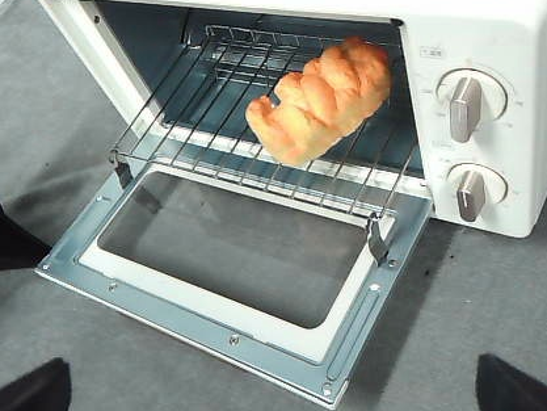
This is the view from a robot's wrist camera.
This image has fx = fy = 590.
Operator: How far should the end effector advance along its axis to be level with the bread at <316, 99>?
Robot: 29.8 cm
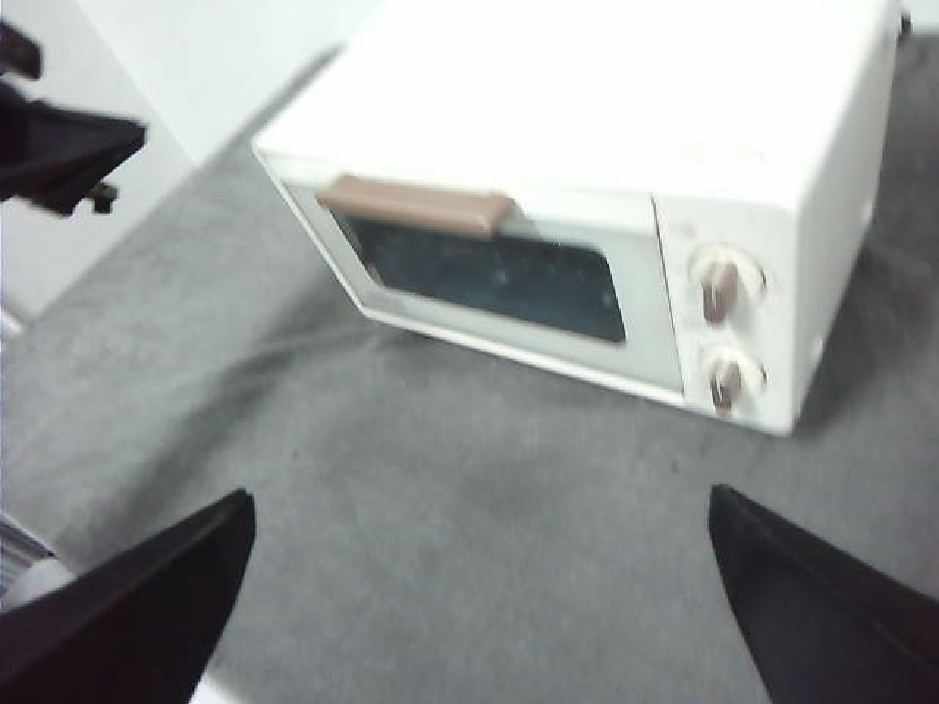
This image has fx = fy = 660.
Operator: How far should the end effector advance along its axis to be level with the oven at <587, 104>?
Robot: 28.5 cm
